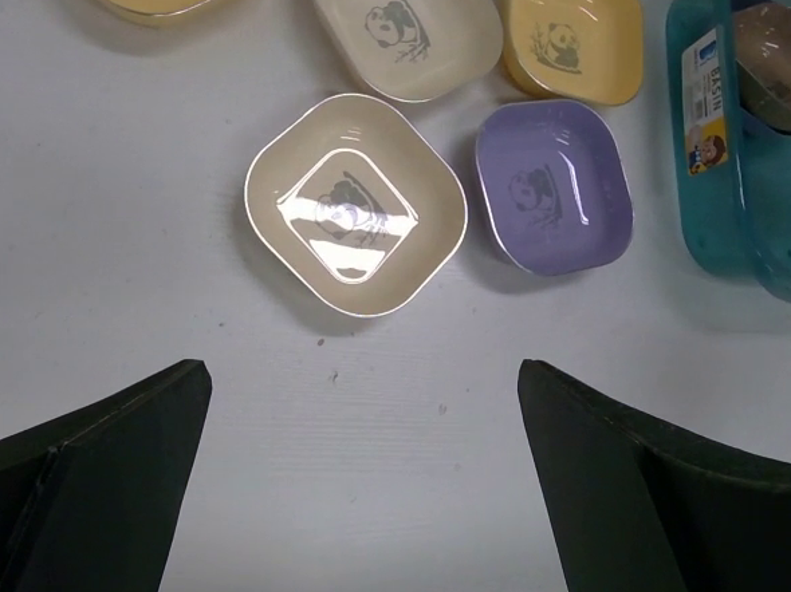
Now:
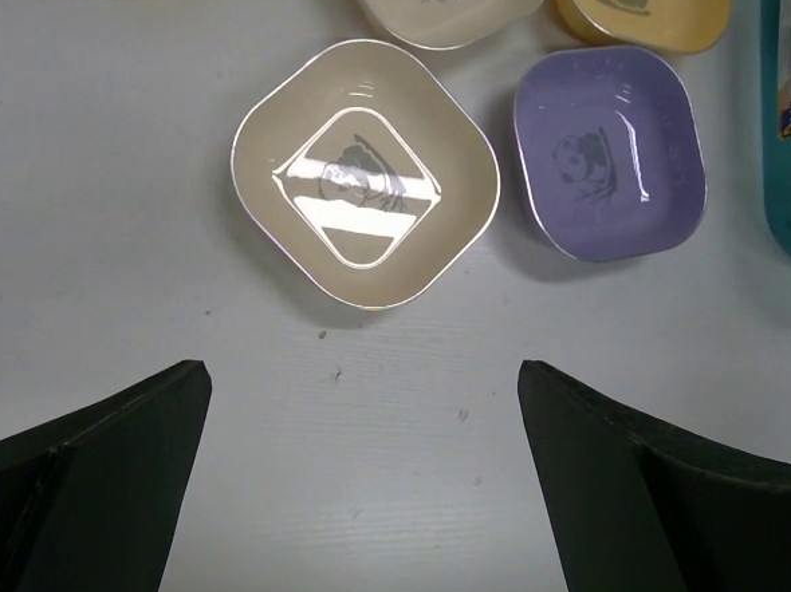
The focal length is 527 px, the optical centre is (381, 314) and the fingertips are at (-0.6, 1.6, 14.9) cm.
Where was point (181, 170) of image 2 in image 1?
[198, 202]
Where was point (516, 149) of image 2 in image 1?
[479, 183]
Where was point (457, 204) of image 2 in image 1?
[432, 228]
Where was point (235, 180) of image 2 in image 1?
[247, 208]
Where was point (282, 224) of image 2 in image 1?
[286, 246]
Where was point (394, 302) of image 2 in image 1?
[384, 310]
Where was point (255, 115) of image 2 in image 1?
[264, 155]
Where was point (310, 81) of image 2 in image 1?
[308, 127]
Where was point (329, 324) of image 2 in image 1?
[326, 333]
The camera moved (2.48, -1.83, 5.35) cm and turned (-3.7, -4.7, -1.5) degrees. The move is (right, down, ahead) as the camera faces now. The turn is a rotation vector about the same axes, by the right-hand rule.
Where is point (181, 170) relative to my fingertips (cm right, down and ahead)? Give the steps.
In image 1: (198, 202)
Lens distortion: small
Corrected for the turn = (198, 202) rotated by (3.7, 4.7, 1.5) degrees = (246, 165)
Disparity in x = 246 - 181 = 65 px
Pixels from centre = 246 - 381 = -135 px
Depth = (focal length * move right - pixels from centre * move ahead) / disparity = (527 * 2.48 - (-135) * 5.35) / 65 = (1306.96 - (-722.25)) / 65 = 2029.21 / 65 = 31.2 cm
Right of the camera ≈ -12.0 cm
Down from the camera ≈ -8.6 cm
Offset = (right, down, depth) - fingertips = (-12.0, -8.6, 31.2) - (-0.6, 1.6, 14.9) = (-11.4, -10.2, 16.3) cm
Is that point where the fingertips would close? no
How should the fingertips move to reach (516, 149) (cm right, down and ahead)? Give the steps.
In image 1: (479, 183)
Lens distortion: small
Corrected for the turn = (479, 183) rotated by (3.7, 4.7, 1.5) degrees = (531, 147)
Disparity in x = 531 - 516 = 15 px
Pixels from centre = 531 - 381 = 150 px
Depth = (focal length * move right - pixels from centre * move ahead) / disparity = (527 * 2.48 - 150 * 5.35) / 15 = (1306.96 - 802.5) / 15 = 504.46 / 15 = 33.6 cm
Right of the camera = (x - centre x) * depth / focal length = (516 - 381) * 33.6 / 527 = 8.6 cm
Down from the camera = (y - centre y) * depth / focal length = (149 - 314) * 33.6 / 527 = -10.5 cm
Offset = (right, down, depth) - fingertips = (8.6, -10.5, 33.6) - (-0.6, 1.6, 14.9) = (9.2, -12.1, 18.7) cm
Is that point where the fingertips would close? no
